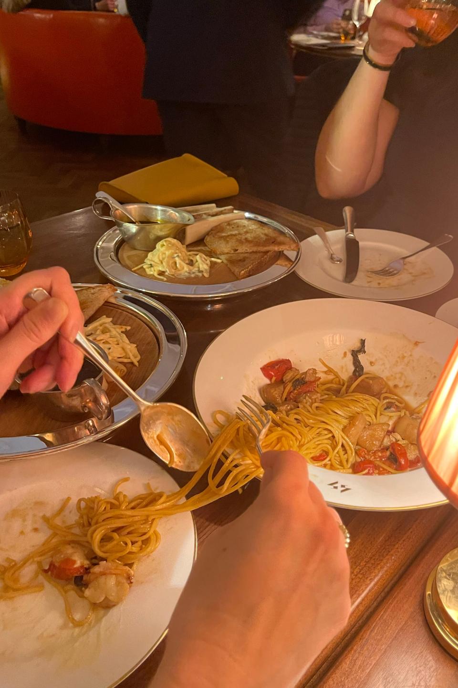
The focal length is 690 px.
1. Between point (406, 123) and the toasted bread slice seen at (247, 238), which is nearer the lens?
The toasted bread slice seen at (247, 238), I think.
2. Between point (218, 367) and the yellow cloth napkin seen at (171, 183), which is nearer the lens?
Point (218, 367), I think.
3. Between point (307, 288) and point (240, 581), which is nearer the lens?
Point (240, 581), I think.
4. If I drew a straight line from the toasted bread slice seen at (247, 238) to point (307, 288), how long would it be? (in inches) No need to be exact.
Somewhere around 5 inches.
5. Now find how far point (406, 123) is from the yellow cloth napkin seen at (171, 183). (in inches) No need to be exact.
Straight line: 16 inches.
